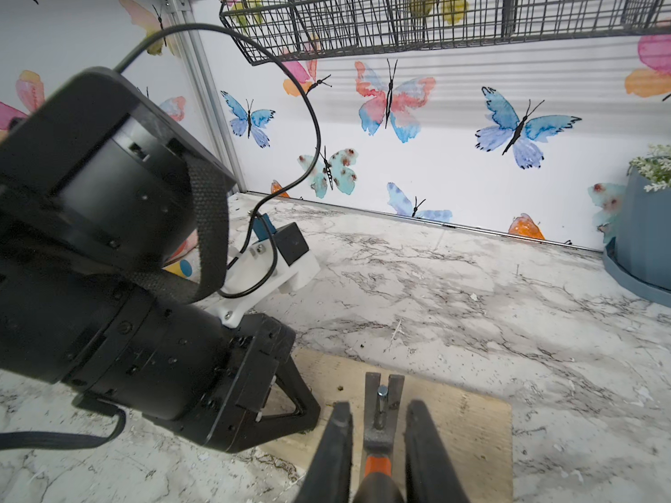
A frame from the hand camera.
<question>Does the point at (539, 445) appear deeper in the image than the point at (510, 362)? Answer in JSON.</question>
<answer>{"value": false}</answer>
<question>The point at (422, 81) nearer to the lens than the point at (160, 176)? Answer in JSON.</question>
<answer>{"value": false}</answer>
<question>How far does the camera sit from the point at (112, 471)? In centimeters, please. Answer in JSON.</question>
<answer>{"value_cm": 29.2}</answer>
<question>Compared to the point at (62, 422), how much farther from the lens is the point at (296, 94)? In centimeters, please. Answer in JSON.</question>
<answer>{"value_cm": 26.1}</answer>
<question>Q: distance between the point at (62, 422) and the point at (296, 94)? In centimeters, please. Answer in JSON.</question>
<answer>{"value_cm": 55.6}</answer>
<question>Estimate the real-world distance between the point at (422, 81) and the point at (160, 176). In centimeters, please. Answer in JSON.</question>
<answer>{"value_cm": 46.2}</answer>
